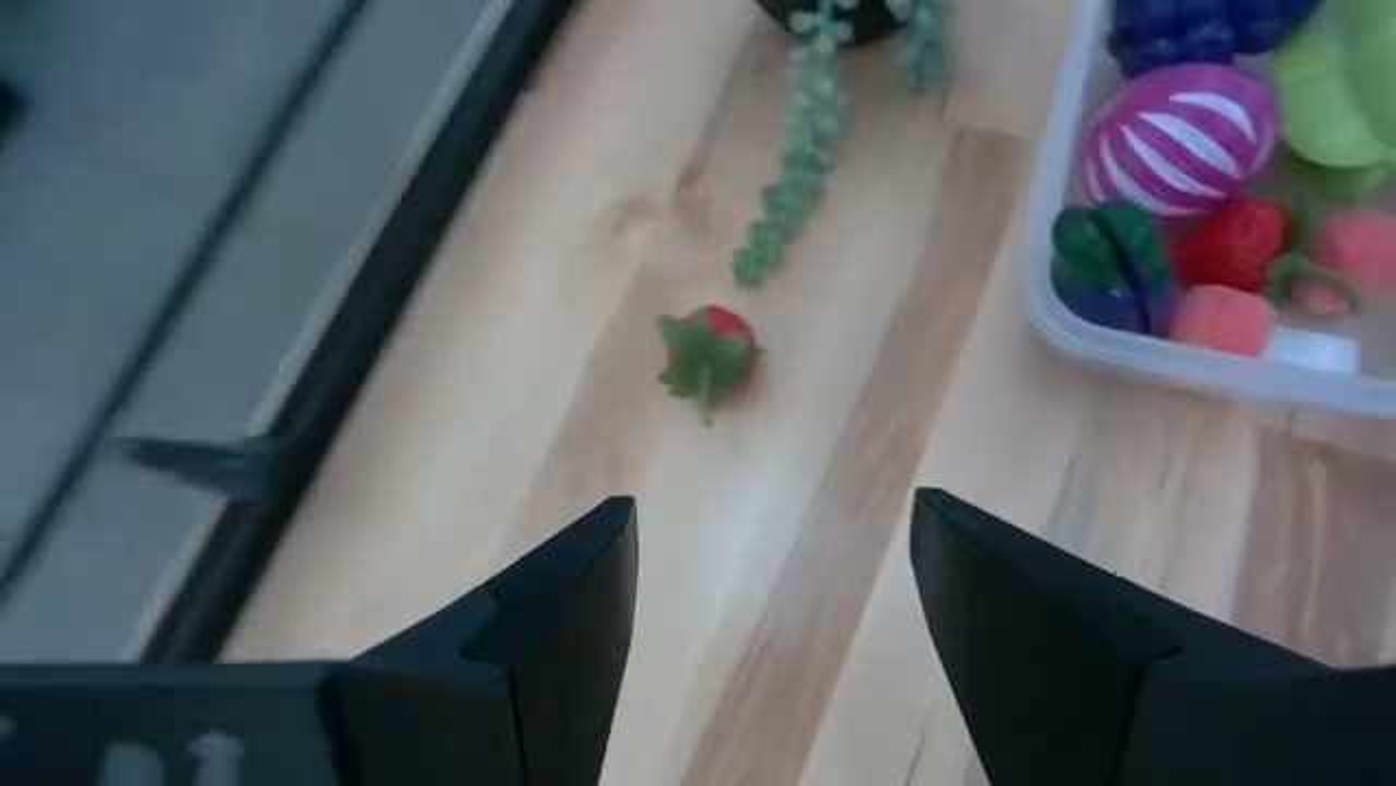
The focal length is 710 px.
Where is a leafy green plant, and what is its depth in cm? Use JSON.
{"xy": [792, 193], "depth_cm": 27.5}
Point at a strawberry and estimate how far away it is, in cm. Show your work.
Location: (709, 339)
Opposite edges: (666, 317), (740, 387)
Size in the image = sqrt((740 - 666)**2 + (387 - 317)**2) = 102 px
Real size ~ 3.6 cm
Depth = focal length * real size / size in the image = 710 * 3.6 / 102 = 25.1 cm
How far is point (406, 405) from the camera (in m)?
0.30
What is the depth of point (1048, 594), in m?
0.07
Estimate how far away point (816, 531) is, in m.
0.24
